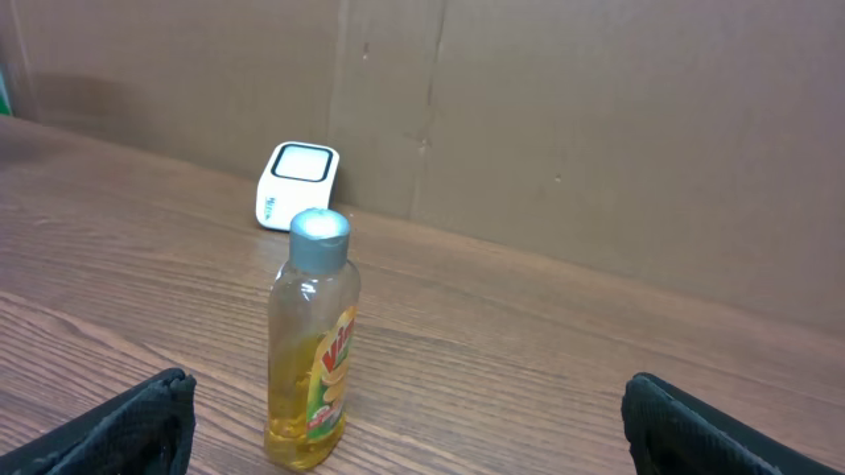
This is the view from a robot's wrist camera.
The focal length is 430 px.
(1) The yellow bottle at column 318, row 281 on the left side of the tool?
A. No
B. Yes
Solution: B.
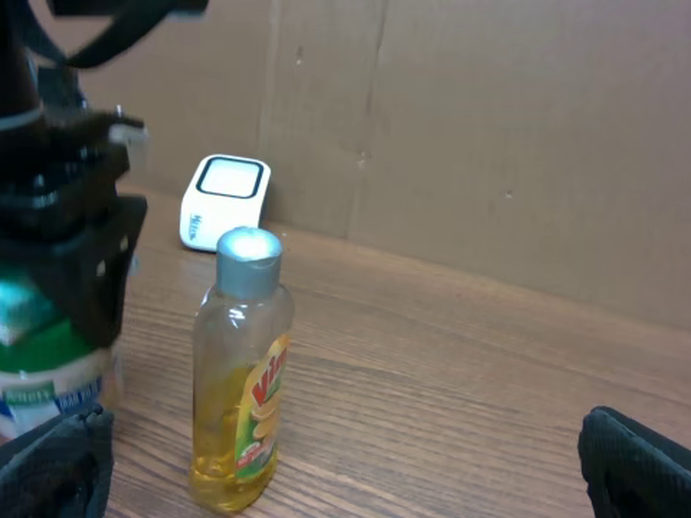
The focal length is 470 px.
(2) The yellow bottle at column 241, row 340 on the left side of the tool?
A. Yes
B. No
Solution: A.
